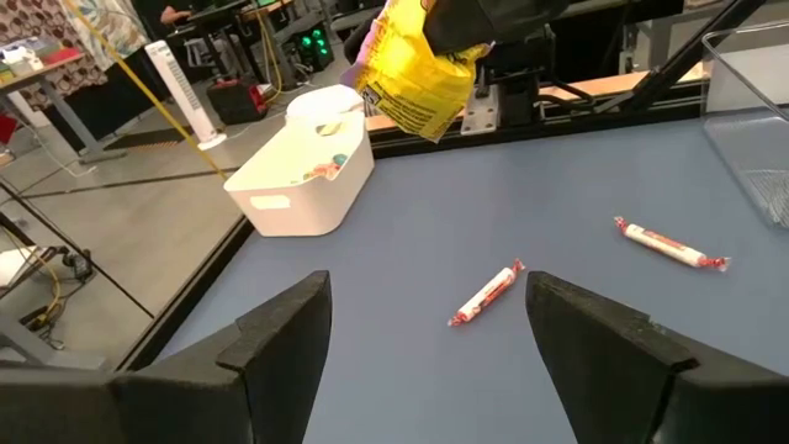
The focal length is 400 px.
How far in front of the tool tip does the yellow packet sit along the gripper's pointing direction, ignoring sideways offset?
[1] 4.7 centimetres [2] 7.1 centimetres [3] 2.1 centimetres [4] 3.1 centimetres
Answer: 2
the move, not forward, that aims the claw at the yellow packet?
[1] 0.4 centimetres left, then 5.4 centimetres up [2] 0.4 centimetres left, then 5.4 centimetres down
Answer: 1
